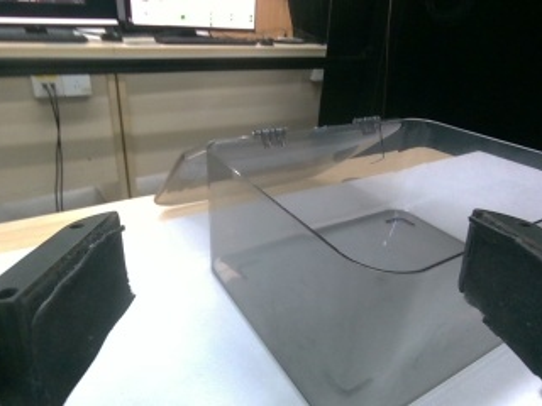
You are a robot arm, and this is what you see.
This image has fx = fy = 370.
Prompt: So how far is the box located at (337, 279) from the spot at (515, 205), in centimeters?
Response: Approximately 23.1 cm.

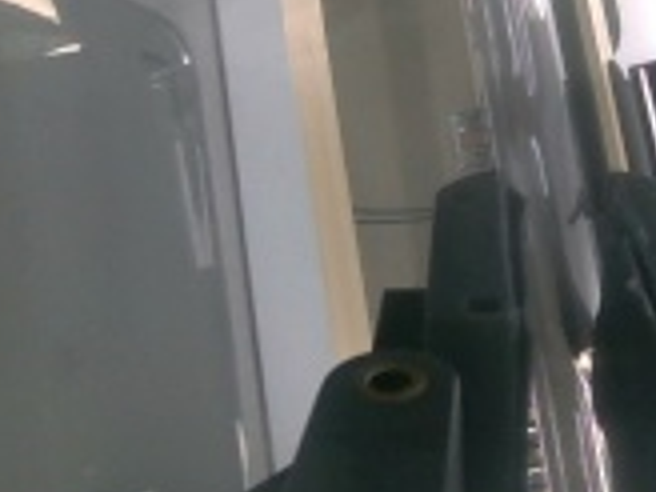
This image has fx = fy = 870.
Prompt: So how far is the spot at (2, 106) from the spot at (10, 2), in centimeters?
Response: Approximately 3.0 cm.

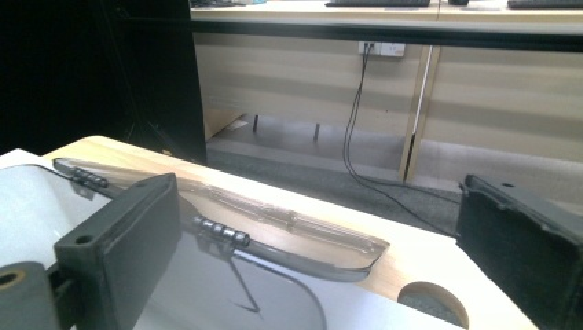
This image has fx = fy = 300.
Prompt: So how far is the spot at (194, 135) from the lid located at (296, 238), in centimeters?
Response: Approximately 117.1 cm.

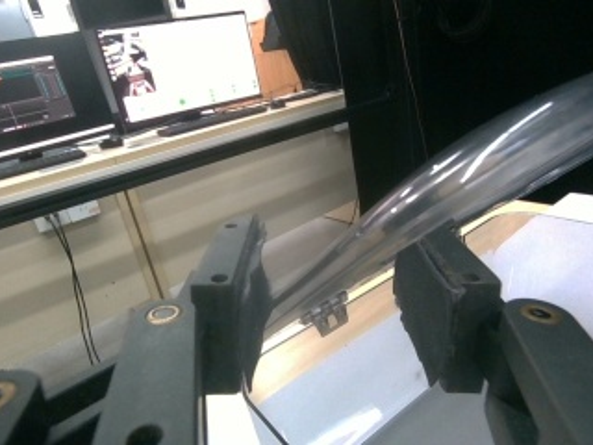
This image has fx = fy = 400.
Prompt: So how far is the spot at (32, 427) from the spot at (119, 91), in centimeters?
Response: Approximately 161.7 cm.

